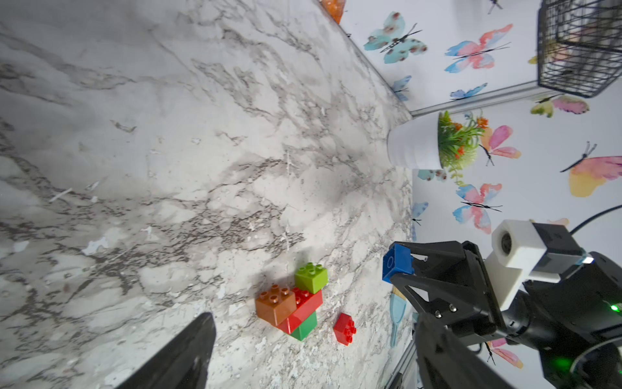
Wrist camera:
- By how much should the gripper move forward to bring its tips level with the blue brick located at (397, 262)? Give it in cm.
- 11 cm.
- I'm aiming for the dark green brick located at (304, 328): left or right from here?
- Left.
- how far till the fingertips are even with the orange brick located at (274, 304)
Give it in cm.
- 9 cm.
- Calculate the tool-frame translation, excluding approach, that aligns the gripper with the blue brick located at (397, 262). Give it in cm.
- Right 9 cm, then down 7 cm.
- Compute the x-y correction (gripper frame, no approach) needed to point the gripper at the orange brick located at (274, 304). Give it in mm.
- Left 40 mm, then down 107 mm.
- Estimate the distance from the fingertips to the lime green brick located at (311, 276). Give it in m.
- 0.18 m.
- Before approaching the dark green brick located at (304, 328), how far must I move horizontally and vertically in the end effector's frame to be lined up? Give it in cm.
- Left 1 cm, then down 16 cm.
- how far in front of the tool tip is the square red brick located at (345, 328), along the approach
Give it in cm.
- 17 cm.
